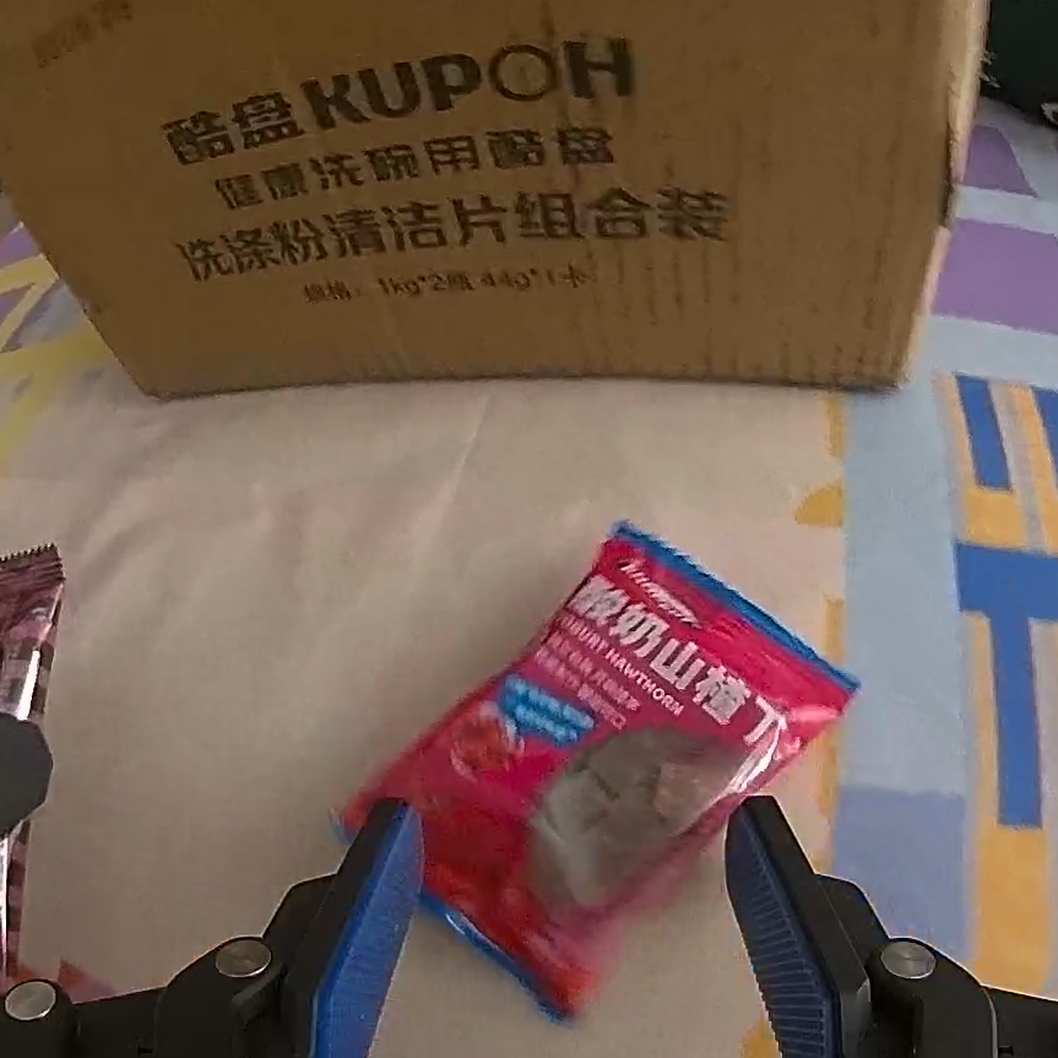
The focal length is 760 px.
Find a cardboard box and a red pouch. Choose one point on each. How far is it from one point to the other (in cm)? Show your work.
Cardboard box: at (484, 68), depth ≈ 10.9 cm
Red pouch: at (661, 698), depth ≈ 12.5 cm
Gap across the image ≈ 11.5 cm
Depth gap = 12.5 - 10.9 = 1.6 cm
Distance = √(gap across the image² + depth gap²) = √(11.5² + 1.6²) = 11.6 cm
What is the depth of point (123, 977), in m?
0.13
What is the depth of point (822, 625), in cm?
14.4
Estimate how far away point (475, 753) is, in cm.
12.7
